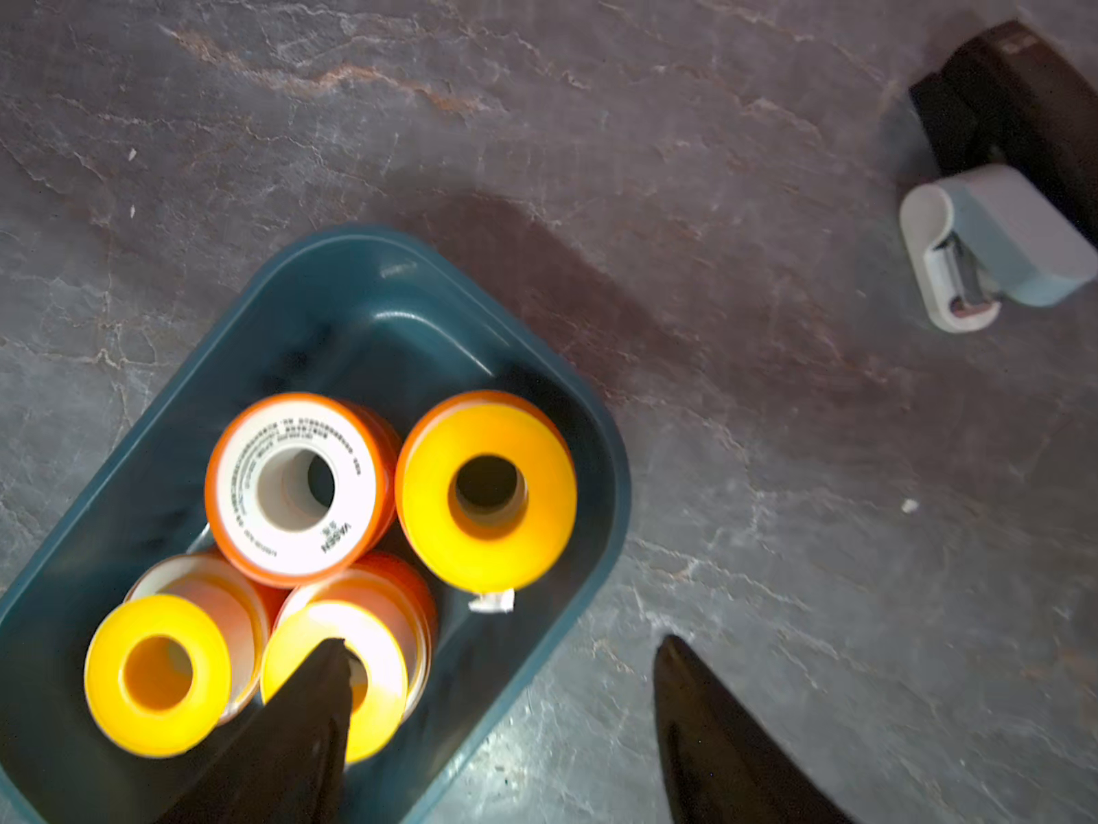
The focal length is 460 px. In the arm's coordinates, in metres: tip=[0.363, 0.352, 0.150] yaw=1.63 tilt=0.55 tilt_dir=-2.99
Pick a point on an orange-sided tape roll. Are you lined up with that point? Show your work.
Orange-sided tape roll: at (291, 539)
Spot straight below the gripper: (507, 583)
Gap right in the image ≈ -0.085 m
Gap up in the image ≈ 0.008 m
Image right, in the arm's axes = (cos(yaw), sin(yaw)) = (cos(1.63), sin(1.63)) = (-0.059, 0.998)
Image up, in the arm's axes = (-sin(yaw), cos(yaw)) = (-0.998, -0.059)
Move = gap right · image right + gap up · image up = -0.085 · (-0.059, 0.998) + 0.008 · (-0.998, -0.059) = (-0.003, -0.085) m
New position = tip + move = (0.363, 0.352) + (-0.003, -0.085) = (0.360, 0.267) m
Distance to move = √((-0.003)² + (-0.085)²) = 0.085 m
Lined up (within 0.02 m)? 0.085 ≥ 0.02, so no
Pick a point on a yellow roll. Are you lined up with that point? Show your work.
Yellow roll: at (492, 551)
Spot straight below the gripper: (507, 583)
Gap right in the image ≈ -0.005 m
Gap up in the image ≈ 0.010 m
Image right, in the arm's axes = (cos(yaw), sin(yaw)) = (cos(1.63), sin(1.63)) = (-0.059, 0.998)
Image up, in the arm's axes = (-sin(yaw), cos(yaw)) = (-0.998, -0.059)
Move = gap right · image right + gap up · image up = -0.005 · (-0.059, 0.998) + 0.010 · (-0.998, -0.059) = (-0.010, -0.006) m
New position = tip + move = (0.363, 0.352) + (-0.010, -0.006) = (0.353, 0.346) m
Distance to move = √((-0.010)² + (-0.006)²) = 0.012 m
Lined up (within 0.02 m)? 0.012 < 0.02, so yes
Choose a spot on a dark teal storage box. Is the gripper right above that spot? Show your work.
Dark teal storage box: at (359, 321)
Spot straight below the gripper: (507, 583)
Gap right in the image ≈ -0.076 m
Gap up in the image ≈ 0.100 m
Image right, in the arm's axes = (cos(yaw), sin(yaw)) = (cos(1.63), sin(1.63)) = (-0.059, 0.998)
Image up, in the arm's axes = (-sin(yaw), cos(yaw)) = (-0.998, -0.059)
Move = gap right · image right + gap up · image up = -0.076 · (-0.059, 0.998) + 0.100 · (-0.998, -0.059) = (-0.095, -0.082) m
New position = tip + move = (0.363, 0.352) + (-0.095, -0.082) = (0.268, 0.270) m
Distance to move = √((-0.095)² + (-0.082)²) = 0.125 m
Lined up (within 0.02 m)? 0.125 ≥ 0.02, so no
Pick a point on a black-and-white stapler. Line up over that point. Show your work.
Black-and-white stapler: at (991, 259)
Spot straight below the gripper: (507, 583)
Gap right in the image ≈ 0.198 m
Gap up in the image ≈ 0.116 m
Image right, in the arm's axes = (cos(yaw), sin(yaw)) = (cos(1.63), sin(1.63)) = (-0.059, 0.998)
Image up, in the arm's axes = (-sin(yaw), cos(yaw)) = (-0.998, -0.059)
Move = gap right · image right + gap up · image up = 0.198 · (-0.059, 0.998) + 0.116 · (-0.998, -0.059) = (-0.127, 0.191) m
New position = tip + move = (0.363, 0.352) + (-0.127, 0.191) = (0.236, 0.543) m
Distance to move = √((-0.127)² + 0.191²) = 0.229 m
Lined up already (within 0.02 m)? 0.229 ≥ 0.02, so no
